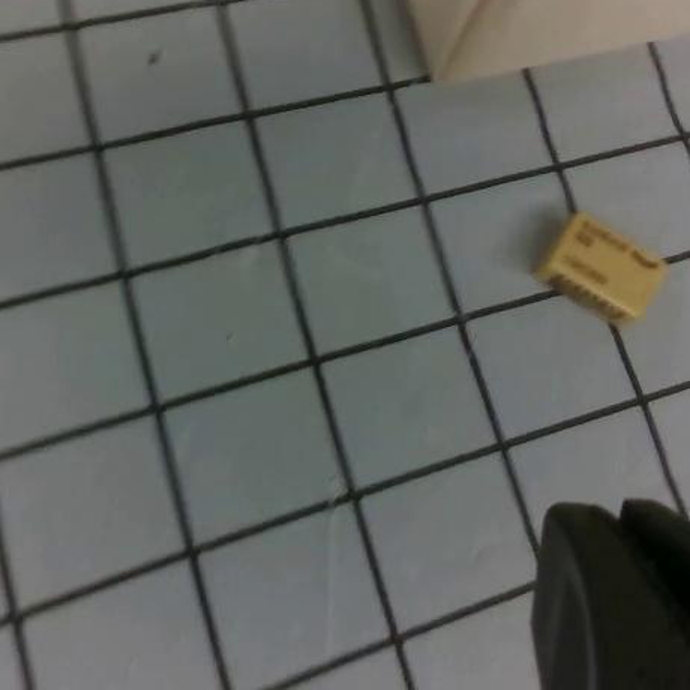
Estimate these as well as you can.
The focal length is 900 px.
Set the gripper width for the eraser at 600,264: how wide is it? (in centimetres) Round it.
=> approximately 4 centimetres
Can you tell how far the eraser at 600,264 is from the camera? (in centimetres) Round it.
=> approximately 31 centimetres
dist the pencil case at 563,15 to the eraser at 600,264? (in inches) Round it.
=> approximately 3 inches
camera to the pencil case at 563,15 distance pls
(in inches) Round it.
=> approximately 12 inches
